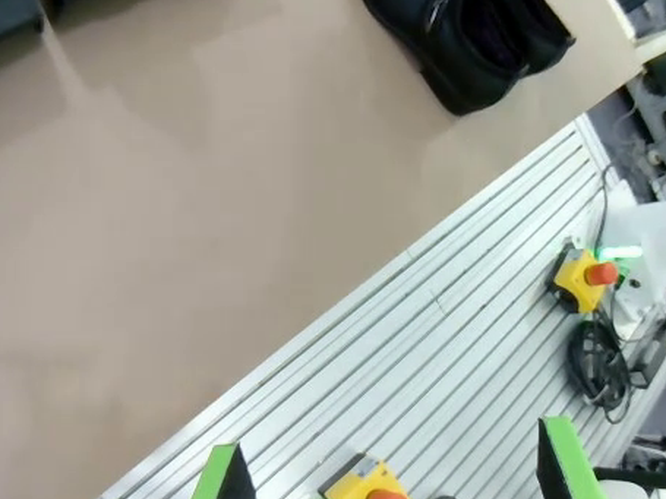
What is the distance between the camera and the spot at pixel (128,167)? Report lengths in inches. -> 16.7 inches
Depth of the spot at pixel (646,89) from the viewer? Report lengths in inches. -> 86.2 inches
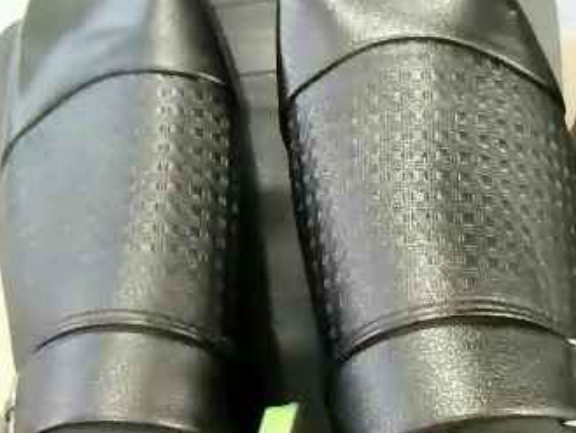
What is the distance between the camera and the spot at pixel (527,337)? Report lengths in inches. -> 4.6 inches
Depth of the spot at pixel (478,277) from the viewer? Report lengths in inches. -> 4.8 inches
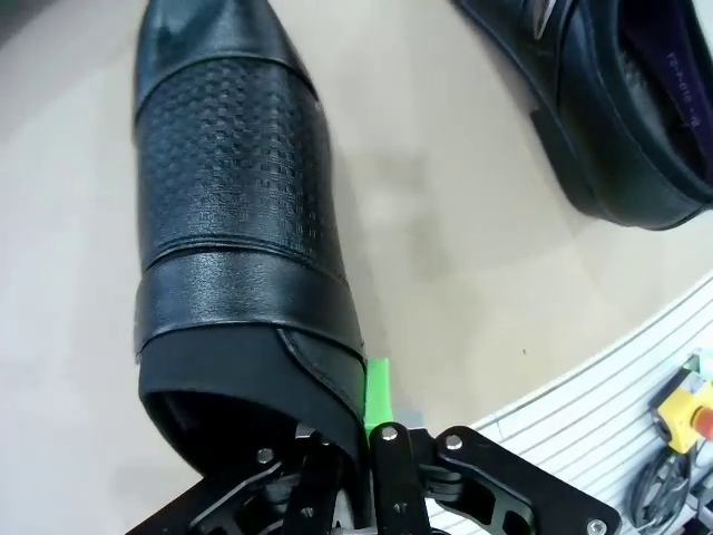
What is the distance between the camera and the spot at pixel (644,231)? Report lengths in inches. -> 8.6 inches
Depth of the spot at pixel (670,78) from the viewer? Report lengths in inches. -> 5.2 inches
